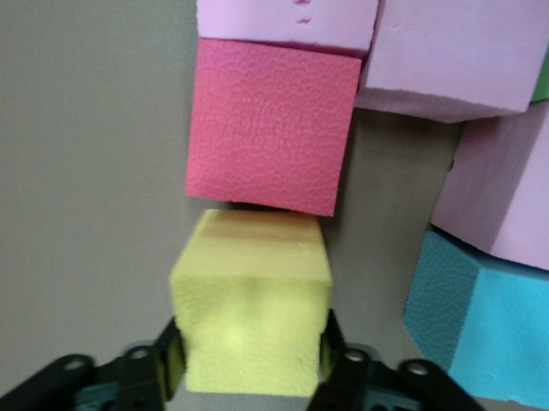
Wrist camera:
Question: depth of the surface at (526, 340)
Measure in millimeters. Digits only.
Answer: 137

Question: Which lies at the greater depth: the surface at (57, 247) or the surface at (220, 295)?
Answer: surface at (57, 247)

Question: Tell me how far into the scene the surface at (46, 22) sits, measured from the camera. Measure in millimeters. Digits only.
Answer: 174

